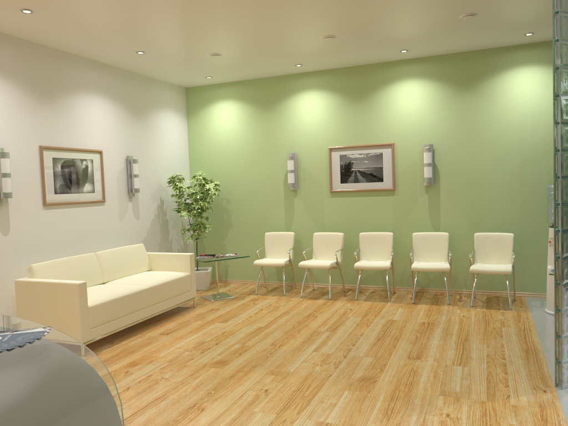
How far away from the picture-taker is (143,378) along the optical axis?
4.25 metres

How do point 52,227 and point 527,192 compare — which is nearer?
point 52,227

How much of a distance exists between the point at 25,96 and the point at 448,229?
5.63m

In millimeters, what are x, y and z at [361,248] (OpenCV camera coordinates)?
(1134, 516, 7209)

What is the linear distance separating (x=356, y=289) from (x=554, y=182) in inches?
162

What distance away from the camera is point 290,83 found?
772 cm

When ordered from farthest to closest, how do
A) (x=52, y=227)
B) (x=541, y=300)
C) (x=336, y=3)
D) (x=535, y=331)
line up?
(x=541, y=300), (x=52, y=227), (x=535, y=331), (x=336, y=3)

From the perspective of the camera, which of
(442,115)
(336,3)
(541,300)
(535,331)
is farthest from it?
(442,115)

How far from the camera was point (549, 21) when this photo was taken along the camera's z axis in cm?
556

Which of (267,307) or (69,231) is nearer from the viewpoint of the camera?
(69,231)

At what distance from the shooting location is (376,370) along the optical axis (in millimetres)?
4222

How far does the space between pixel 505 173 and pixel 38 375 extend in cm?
653

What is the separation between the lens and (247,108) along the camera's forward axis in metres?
8.02

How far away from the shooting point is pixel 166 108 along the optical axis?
26.0 ft

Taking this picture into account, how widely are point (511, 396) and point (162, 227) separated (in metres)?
5.61

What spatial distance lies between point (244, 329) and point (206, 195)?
2.88m

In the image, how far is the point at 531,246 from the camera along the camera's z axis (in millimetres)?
6582

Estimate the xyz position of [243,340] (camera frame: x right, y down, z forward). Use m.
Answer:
(-0.43, 1.35, 5.18)

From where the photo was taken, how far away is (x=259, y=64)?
6.99m

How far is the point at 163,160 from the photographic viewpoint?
25.7 ft

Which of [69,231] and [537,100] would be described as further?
[537,100]

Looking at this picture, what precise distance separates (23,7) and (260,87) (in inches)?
155

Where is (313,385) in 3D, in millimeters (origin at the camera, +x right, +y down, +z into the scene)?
(239, 1391, 3959)
